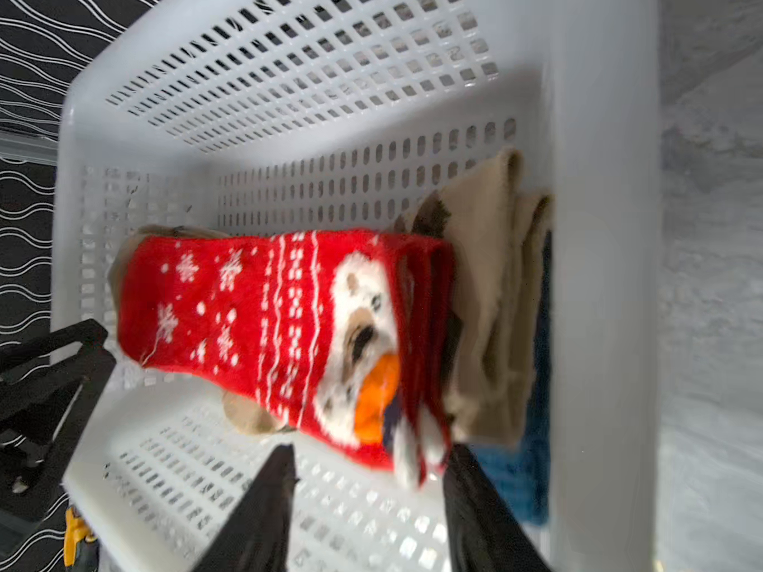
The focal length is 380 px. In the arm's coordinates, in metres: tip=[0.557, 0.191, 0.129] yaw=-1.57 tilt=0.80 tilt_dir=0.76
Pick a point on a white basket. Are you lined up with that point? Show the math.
White basket: at (450, 43)
Going straight down, the gripper lands at: (401, 454)
Gap right in the image ≈ -0.008 m (measured parallel to the ground, though from here the point appears right of the landing spot)
Gap up in the image ≈ 0.144 m
Image right, in the arm's axes = (cos(yaw), sin(yaw)) = (cos(-1.57), sin(-1.57)) = (0.001, -1.000)
Image up, in the arm's axes = (-sin(yaw), cos(yaw)) = (1.000, 0.001)
Move = gap right × image right + gap up × image up = -0.008 × (0.001, -1.000) + 0.144 × (1.000, 0.001) = (0.144, 0.008) m
Target = tip + move = (0.557, 0.191) + (0.144, 0.008) = (0.701, 0.199) m
Distance to move = √(0.144² + 0.008²) = 0.144 m
Lined up (within 0.02 m)? 0.144 ≥ 0.02, so no
